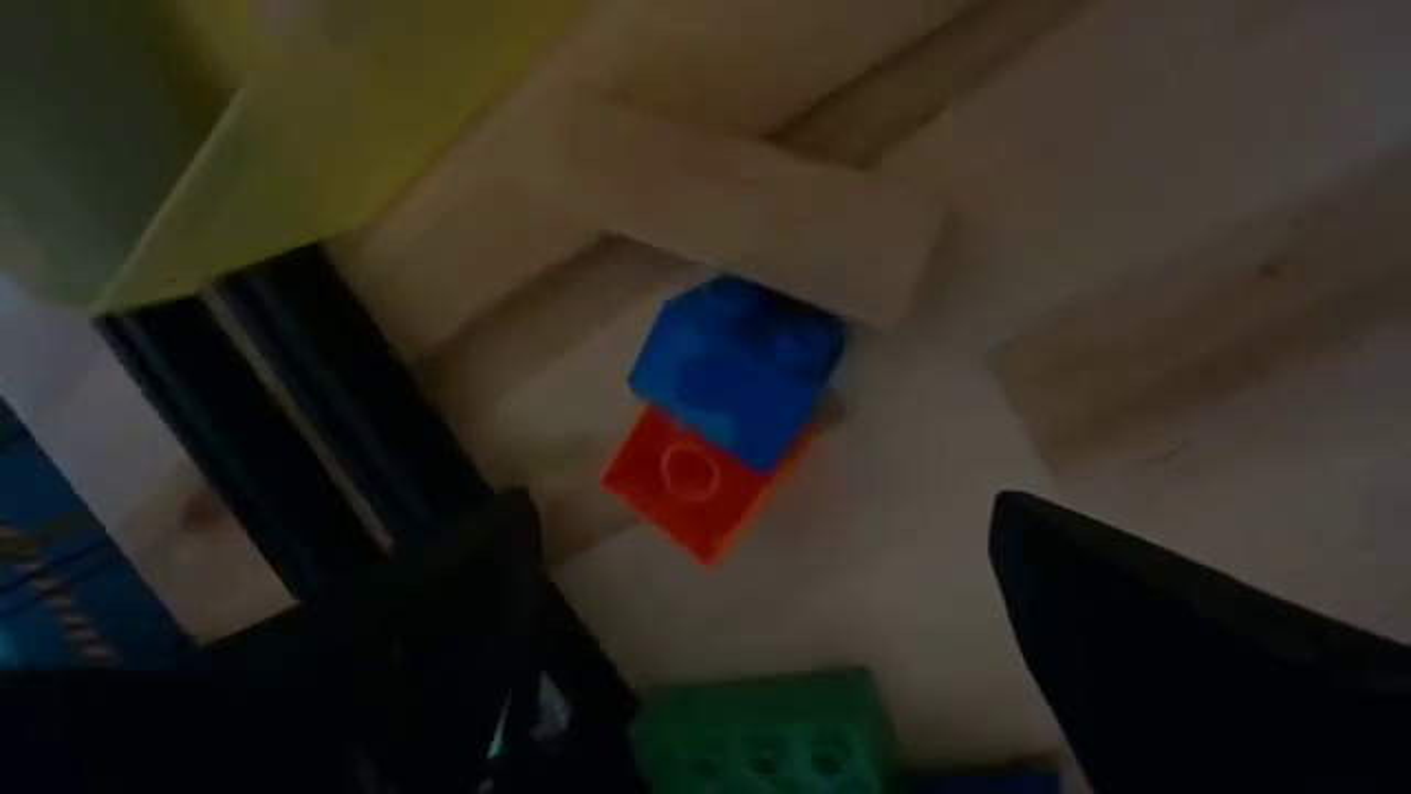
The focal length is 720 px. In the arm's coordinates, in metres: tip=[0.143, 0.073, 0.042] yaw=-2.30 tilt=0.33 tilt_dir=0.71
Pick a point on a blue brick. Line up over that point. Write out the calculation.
Blue brick: pixel (739, 362)
Spot straight below the gripper: (836, 420)
Offset right in the picture: about -0.014 m
Offset up in the picture: about 0.020 m
Picture right, in the arm's axes = (cos(yaw), sin(yaw)) = (cos(-2.30), sin(-2.30)) = (-0.666, -0.746)
Picture up, in the arm's axes = (-sin(yaw), cos(yaw)) = (0.746, -0.666)
Move = offset right * picture right + offset up * picture up = -0.014 * (-0.666, -0.746) + 0.020 * (0.746, -0.666) = (0.024, -0.003) m
Target = tip + move = (0.143, 0.073) + (0.024, -0.003) = (0.167, 0.070) m
Length of the move = sqrt(0.024^2 + (-0.003)^2) = 0.024 m
Already lined up (within 0.02 m)? 0.024 >= 0.02, so no
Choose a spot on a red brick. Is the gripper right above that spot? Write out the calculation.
Red brick: pixel (695, 486)
Spot straight below the gripper: (836, 420)
Offset right in the picture: about -0.025 m
Offset up in the picture: about -0.009 m
Picture right, in the arm's axes = (cos(yaw), sin(yaw)) = (cos(-2.30), sin(-2.30)) = (-0.666, -0.746)
Picture up, in the arm's axes = (-sin(yaw), cos(yaw)) = (0.746, -0.666)
Move = offset right * picture right + offset up * picture up = -0.025 * (-0.666, -0.746) + (-0.009) * (0.746, -0.666) = (0.010, 0.025) m
Target = tip + move = (0.143, 0.073) + (0.010, 0.025) = (0.153, 0.098) m
Length of the move = sqrt(0.010^2 + 0.025^2) = 0.027 m
Lined up (within 0.02 m)? 0.027 >= 0.02, so no
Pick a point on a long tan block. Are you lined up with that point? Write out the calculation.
Long tan block: pixel (750, 199)
Spot straight below the gripper: (836, 420)
Offset right in the picture: about -0.016 m
Offset up in the picture: about 0.048 m
Picture right, in the arm's axes = (cos(yaw), sin(yaw)) = (cos(-2.30), sin(-2.30)) = (-0.666, -0.746)
Picture up, in the arm's axes = (-sin(yaw), cos(yaw)) = (0.746, -0.666)
Move = offset right * picture right + offset up * picture up = -0.016 * (-0.666, -0.746) + 0.048 * (0.746, -0.666) = (0.046, -0.020) m
Target = tip + move = (0.143, 0.073) + (0.046, -0.020) = (0.189, 0.053) m
Length of the move = sqrt(0.046^2 + (-0.020)^2) = 0.050 m
Lined up (within 0.02 m)? 0.050 >= 0.02, so no
